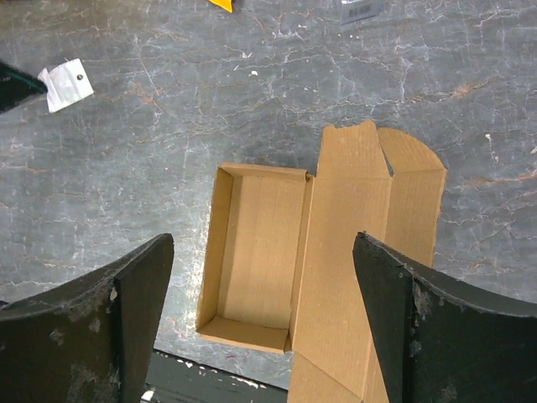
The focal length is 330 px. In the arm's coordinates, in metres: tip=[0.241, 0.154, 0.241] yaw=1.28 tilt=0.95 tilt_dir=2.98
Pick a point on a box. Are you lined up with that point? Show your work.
Box: at (261, 253)
Spot straight below the gripper: (298, 229)
Gap right in the picture ≈ -0.044 m
Gap up in the picture ≈ -0.028 m
Picture right, in the arm's axes = (cos(yaw), sin(yaw)) = (cos(1.28), sin(1.28)) = (0.287, 0.958)
Picture up, in the arm's axes = (-sin(yaw), cos(yaw)) = (-0.958, 0.287)
Move = gap right × picture right + gap up × picture up = -0.044 × (0.287, 0.958) + (-0.028) × (-0.958, 0.287) = (0.014, -0.050) m
New position = tip + move = (0.241, 0.154) + (0.014, -0.050) = (0.255, 0.104) m
Distance to move = √(0.014² + (-0.050)²) = 0.052 m
Lined up (within 0.02 m)? 0.052 ≥ 0.02, so no
